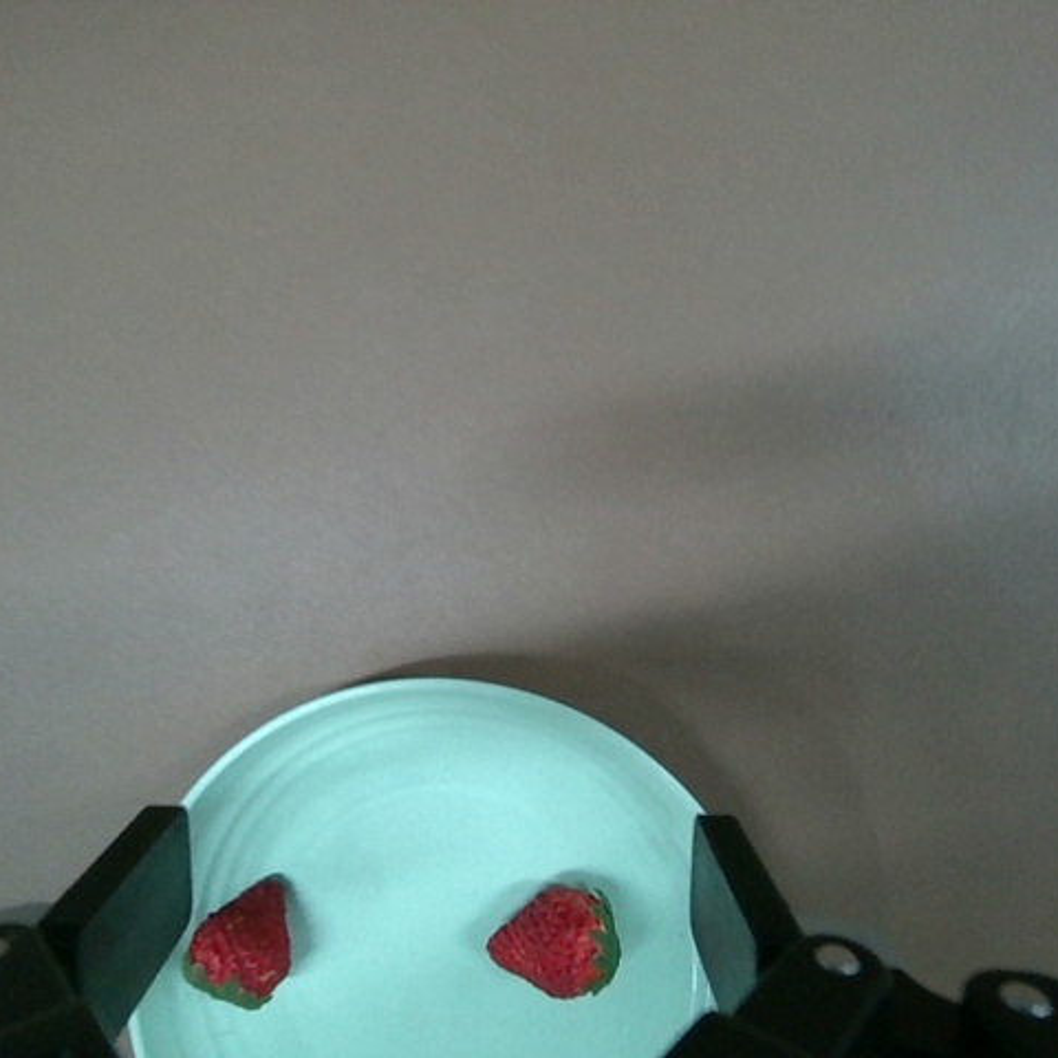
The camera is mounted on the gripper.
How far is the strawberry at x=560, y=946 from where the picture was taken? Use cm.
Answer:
25.3 cm.
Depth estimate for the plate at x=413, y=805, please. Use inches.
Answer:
10.9 in.
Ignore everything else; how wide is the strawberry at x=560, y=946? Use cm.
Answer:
3.2 cm.
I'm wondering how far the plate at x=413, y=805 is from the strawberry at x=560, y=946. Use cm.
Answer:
6.3 cm.
